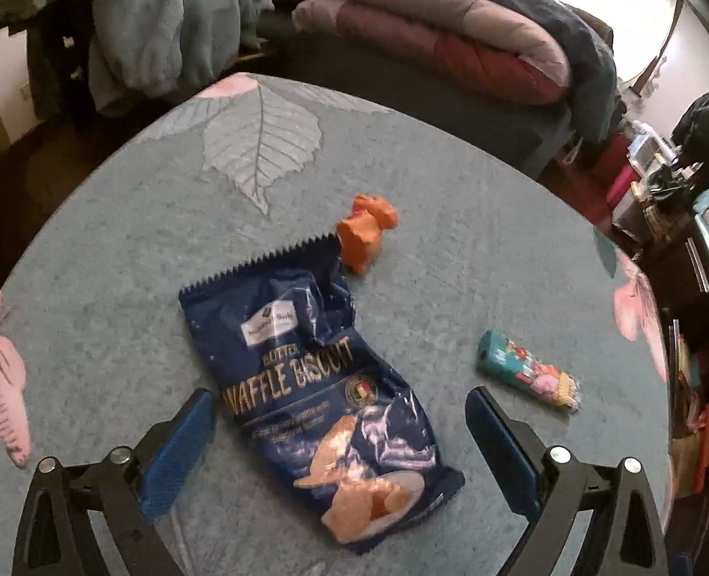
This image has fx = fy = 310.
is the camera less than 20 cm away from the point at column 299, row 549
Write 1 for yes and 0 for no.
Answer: 1
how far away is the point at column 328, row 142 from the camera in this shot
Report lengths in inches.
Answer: 8.3 in.
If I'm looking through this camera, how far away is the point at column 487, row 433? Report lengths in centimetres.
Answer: 8.8 cm.
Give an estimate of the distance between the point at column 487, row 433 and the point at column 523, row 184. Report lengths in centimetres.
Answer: 25.4 cm.
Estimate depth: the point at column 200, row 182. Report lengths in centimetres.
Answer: 16.4 cm.
